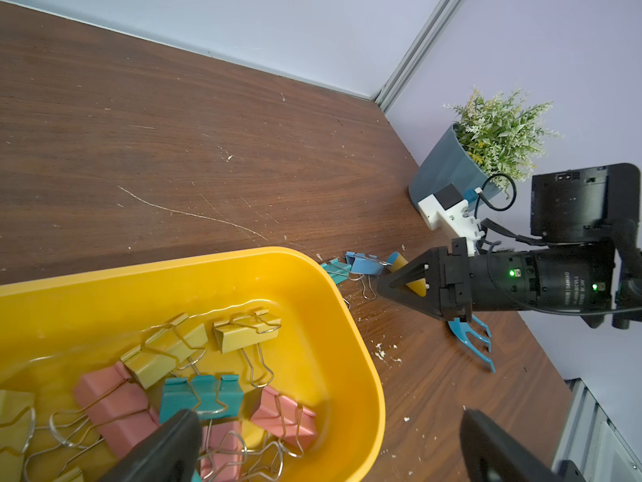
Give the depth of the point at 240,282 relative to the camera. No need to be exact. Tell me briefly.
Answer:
The point at 240,282 sits about 232 mm away.
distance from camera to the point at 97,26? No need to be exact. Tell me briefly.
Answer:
Somewhere near 356 mm.
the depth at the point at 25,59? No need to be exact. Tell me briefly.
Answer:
The point at 25,59 sits about 284 mm away.
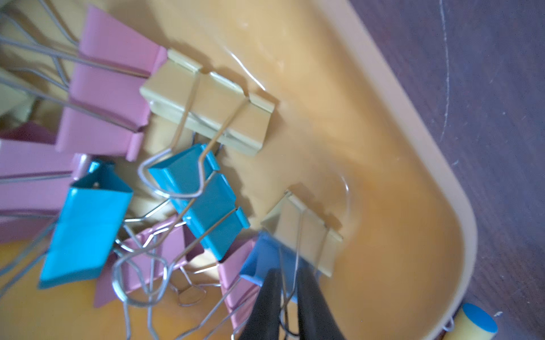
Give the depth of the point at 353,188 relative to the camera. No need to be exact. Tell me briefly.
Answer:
The point at 353,188 sits about 129 mm away.
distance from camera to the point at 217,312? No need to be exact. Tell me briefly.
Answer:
Somewhere near 130 mm.
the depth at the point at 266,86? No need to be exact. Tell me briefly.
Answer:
The point at 266,86 sits about 106 mm away.
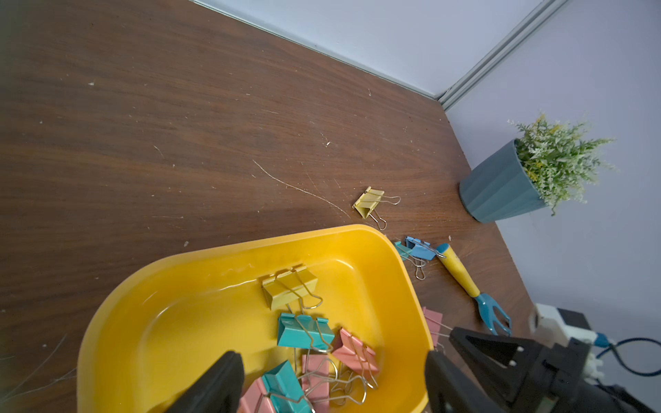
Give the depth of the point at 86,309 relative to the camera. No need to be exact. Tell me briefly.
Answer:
The point at 86,309 sits about 166 mm away.
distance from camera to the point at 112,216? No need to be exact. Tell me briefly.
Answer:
Somewhere near 193 mm.
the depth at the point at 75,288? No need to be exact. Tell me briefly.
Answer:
The point at 75,288 sits about 167 mm away.
